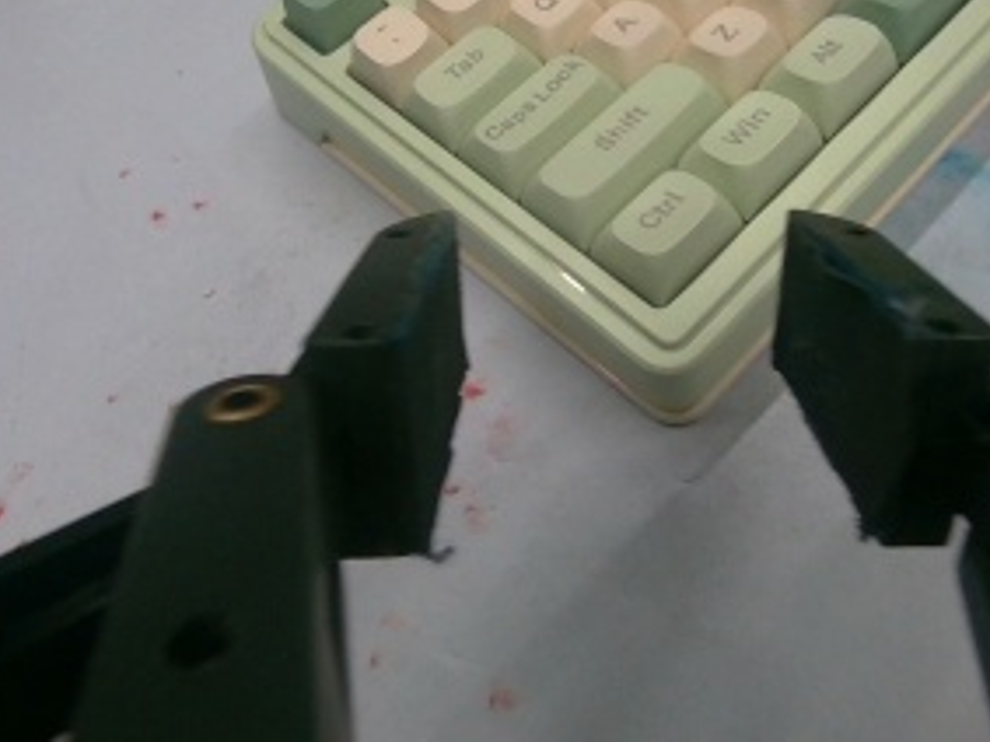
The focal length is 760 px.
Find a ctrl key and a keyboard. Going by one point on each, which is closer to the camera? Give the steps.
Ctrl key: pixel (666, 236), depth ≈ 13.0 cm
Keyboard: pixel (610, 75), depth ≈ 15.4 cm
Depths: 13.0 < 15.4
Closer to the camera: ctrl key
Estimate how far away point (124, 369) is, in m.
0.178
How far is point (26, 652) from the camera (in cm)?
6.3
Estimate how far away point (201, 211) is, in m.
0.199
